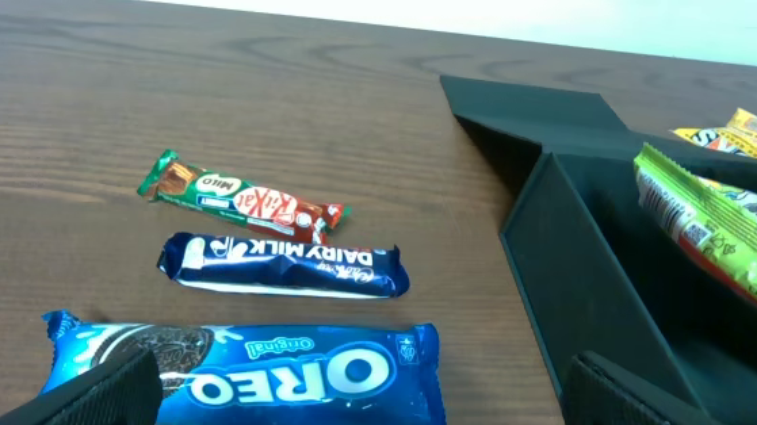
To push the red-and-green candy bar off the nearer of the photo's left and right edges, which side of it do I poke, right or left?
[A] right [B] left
[A] right
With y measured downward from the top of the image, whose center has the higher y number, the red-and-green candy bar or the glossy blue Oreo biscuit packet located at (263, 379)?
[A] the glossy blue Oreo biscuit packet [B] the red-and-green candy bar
[A] the glossy blue Oreo biscuit packet
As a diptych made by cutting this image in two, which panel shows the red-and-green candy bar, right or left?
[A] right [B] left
[B] left
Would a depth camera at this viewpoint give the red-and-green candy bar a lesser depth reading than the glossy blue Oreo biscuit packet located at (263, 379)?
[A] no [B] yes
[A] no
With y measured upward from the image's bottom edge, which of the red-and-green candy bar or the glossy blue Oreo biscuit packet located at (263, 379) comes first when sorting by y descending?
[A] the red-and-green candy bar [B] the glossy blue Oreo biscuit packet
[A] the red-and-green candy bar
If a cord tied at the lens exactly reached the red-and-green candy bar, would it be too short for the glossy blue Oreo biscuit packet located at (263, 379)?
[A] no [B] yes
[A] no
